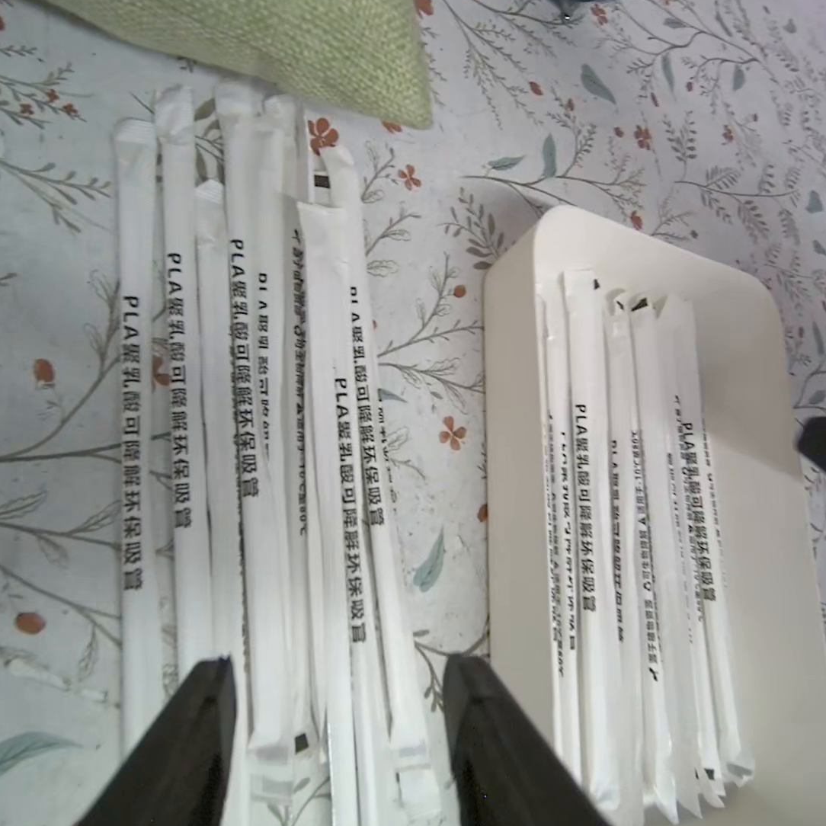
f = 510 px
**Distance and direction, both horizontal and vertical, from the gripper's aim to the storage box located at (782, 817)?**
Shift 20.2 centimeters right and 18.5 centimeters down.

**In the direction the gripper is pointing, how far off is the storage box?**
6.7 centimeters.

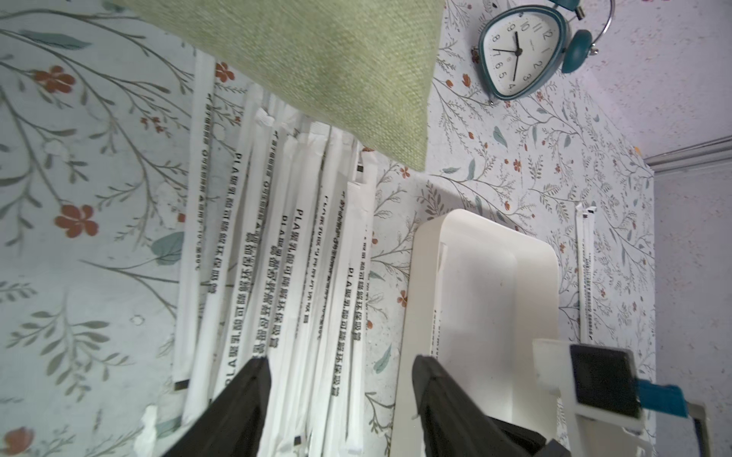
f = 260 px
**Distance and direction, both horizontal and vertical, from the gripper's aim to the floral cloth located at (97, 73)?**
Shift 14.7 centimeters left and 9.6 centimeters up.

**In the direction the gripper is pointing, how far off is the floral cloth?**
11.0 centimeters.

